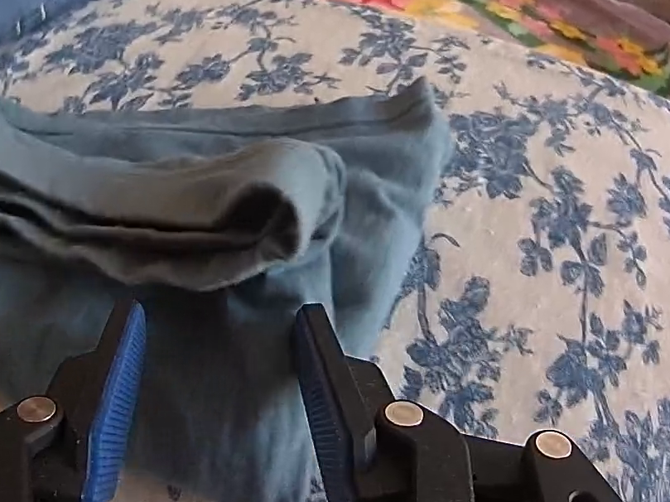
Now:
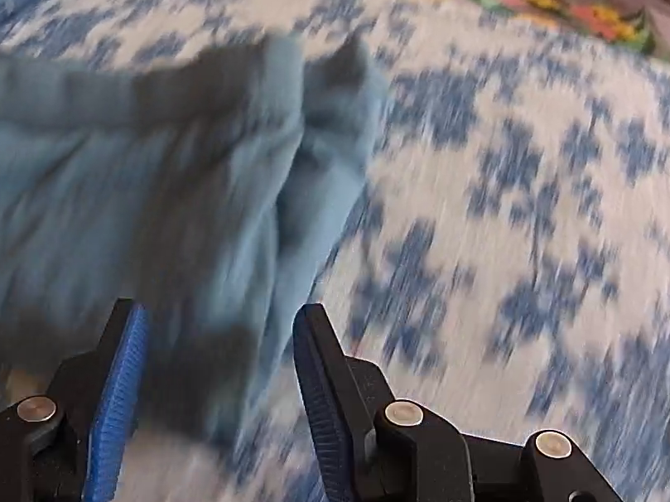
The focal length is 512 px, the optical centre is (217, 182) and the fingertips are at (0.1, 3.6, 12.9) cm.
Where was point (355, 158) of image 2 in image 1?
[416, 208]
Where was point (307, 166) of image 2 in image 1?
[371, 217]
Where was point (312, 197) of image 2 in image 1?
[376, 253]
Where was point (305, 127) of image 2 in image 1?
[360, 169]
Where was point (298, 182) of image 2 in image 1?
[362, 234]
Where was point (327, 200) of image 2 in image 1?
[390, 255]
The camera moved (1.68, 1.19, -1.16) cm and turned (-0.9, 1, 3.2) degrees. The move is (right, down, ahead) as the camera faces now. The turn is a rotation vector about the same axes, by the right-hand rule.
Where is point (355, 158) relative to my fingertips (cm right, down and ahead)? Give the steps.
Same point in image 1: (416, 208)
Lens distortion: too large to triangulate
Estimated depth: about 17.9 cm
Right of the camera: about 5.0 cm
Down from the camera: about -0.9 cm
From the fingertips = (right, down, depth) - fingertips = (5.0, -0.9, 17.9) - (0.1, 3.6, 12.9) = (4.9, -4.5, 5.0) cm
Between the fingers? no
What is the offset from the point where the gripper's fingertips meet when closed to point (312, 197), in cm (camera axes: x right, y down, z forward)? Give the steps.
Same point in image 1: (376, 253)
Lens distortion: too large to triangulate
Estimated depth: about 16.4 cm
Right of the camera = (x - centre x) * depth / focal length = (312 - 217) * 16.4 / 512 = 3.0 cm
Down from the camera = (y - centre y) * depth / focal length = (197 - 182) * 16.4 / 512 = 0.5 cm
From the fingertips = (right, down, depth) - fingertips = (3.0, 0.5, 16.4) - (0.1, 3.6, 12.9) = (2.9, -3.1, 3.5) cm
Between the fingers? no
